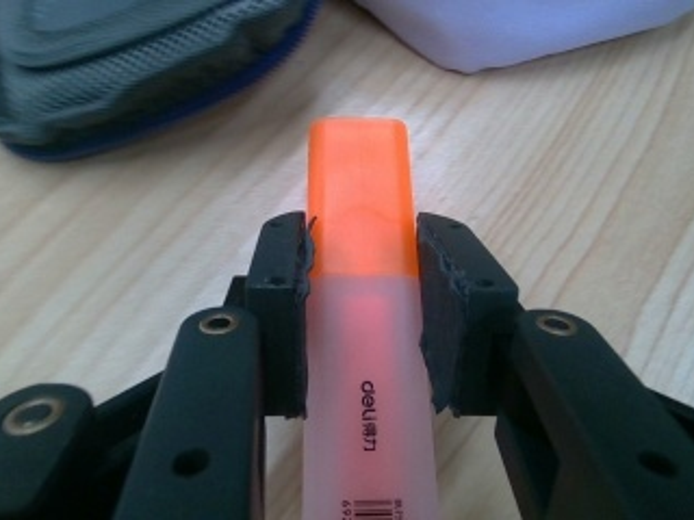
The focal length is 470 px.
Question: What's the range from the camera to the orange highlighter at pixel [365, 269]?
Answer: It's roughly 3.7 in from the lens.

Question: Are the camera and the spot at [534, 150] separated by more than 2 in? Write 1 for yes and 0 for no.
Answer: 1

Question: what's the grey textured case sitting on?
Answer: the wood-grain surface

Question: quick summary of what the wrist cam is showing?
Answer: A dark two-jaw gripper is holding a translucent item with an orange end above a light wood-grain surface.

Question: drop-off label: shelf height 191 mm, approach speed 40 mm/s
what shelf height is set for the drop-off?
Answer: The shelf height is 191 mm.

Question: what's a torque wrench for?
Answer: It tightens a bolt or nut to a set torque.

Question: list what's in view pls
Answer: Gripper jaws, a translucent deli-branded item with an orange end, a grey textured case, a pale smooth object and a wood-grain surface.

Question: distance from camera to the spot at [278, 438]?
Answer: The camera is 3.9 in from the spot at [278, 438].

